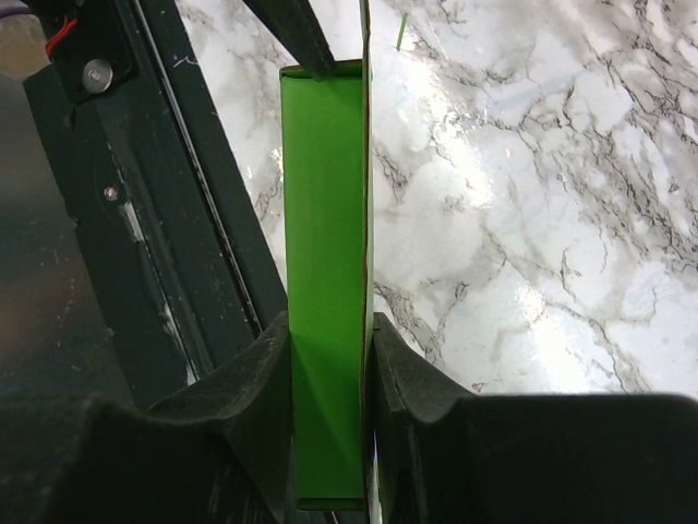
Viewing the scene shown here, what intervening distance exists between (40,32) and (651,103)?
504 mm

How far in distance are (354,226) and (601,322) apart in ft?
0.796

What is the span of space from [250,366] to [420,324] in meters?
0.229

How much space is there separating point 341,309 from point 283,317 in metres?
0.024

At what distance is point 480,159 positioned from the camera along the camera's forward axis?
11.92 inches

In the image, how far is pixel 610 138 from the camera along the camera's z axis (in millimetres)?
284

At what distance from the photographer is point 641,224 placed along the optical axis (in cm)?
28.0

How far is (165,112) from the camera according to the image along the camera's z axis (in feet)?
1.176

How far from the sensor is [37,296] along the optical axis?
0.382 metres

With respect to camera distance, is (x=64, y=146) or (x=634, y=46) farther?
(x=64, y=146)

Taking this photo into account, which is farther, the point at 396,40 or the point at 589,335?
the point at 396,40

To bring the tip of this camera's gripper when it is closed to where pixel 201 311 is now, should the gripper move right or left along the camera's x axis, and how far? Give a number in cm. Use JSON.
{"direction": "left", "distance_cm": 11.7}

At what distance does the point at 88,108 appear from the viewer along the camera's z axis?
0.371 meters

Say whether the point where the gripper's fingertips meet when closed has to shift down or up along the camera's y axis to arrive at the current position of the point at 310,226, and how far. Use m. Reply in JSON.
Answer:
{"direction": "up", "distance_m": 0.030}

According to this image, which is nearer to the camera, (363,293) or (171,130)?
(363,293)

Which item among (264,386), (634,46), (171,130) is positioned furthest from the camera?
(171,130)

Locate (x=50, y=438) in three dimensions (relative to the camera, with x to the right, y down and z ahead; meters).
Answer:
(-0.023, 0.013, 0.033)

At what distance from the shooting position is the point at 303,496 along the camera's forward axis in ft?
0.420

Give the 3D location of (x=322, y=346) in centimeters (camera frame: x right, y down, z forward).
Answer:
(-0.8, 2.3, 12.1)

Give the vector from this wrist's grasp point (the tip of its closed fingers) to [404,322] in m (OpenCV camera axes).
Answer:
(0.044, 0.023, 0.165)

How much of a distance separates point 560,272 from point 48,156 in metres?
0.436

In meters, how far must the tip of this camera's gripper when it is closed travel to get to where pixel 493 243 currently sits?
0.188

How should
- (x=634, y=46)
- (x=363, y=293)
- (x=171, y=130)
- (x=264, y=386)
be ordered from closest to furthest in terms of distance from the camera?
(x=264, y=386) < (x=363, y=293) < (x=634, y=46) < (x=171, y=130)

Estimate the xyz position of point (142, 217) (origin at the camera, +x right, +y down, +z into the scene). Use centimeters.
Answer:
(-17.7, -3.9, 36.0)

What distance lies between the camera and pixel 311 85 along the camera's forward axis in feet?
0.366

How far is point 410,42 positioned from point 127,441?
1.099ft

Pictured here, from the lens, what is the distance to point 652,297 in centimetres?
27.8
